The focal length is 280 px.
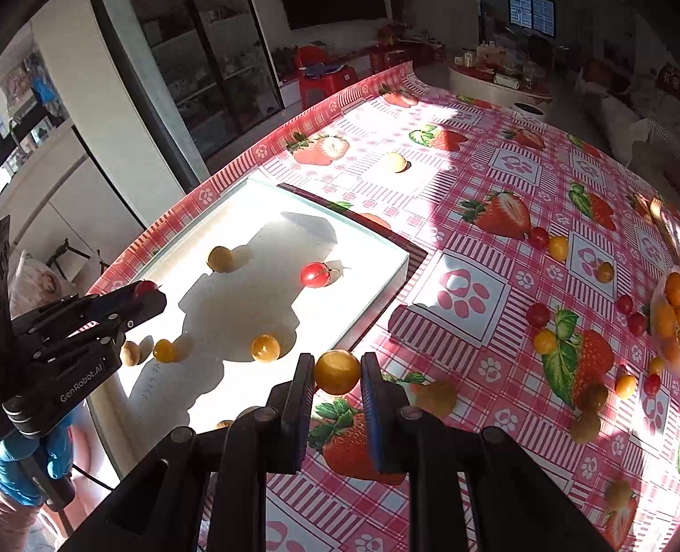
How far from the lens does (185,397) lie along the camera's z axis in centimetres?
18.3

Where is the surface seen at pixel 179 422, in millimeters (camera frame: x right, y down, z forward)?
(-129, 116, 170)

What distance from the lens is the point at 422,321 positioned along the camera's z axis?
0.653ft

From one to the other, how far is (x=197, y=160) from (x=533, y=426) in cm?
152.4

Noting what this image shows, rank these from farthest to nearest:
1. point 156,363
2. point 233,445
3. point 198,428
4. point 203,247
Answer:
point 203,247, point 156,363, point 198,428, point 233,445

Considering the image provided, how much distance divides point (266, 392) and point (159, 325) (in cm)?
13.8

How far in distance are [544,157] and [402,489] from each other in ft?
1.522

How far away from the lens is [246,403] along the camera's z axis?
17.8 centimetres

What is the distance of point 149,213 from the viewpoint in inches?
44.37

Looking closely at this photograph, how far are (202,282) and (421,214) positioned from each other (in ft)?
0.751

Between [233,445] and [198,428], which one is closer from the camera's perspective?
[233,445]

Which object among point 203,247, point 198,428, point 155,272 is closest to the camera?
point 198,428

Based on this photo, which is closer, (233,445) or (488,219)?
(233,445)

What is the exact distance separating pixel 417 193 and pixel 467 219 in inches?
2.49

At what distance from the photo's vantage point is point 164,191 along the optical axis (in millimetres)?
1132

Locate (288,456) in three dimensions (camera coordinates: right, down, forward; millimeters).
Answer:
(-14, 50, 63)

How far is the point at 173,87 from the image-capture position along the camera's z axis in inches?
44.36

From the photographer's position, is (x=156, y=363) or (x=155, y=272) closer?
(x=156, y=363)

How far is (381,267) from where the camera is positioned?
0.732ft

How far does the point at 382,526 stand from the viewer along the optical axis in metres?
0.118

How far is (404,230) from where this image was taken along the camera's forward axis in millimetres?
256

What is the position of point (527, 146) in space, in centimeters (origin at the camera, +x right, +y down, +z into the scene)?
(29.8, -21.1, 32.8)

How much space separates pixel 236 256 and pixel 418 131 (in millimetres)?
326
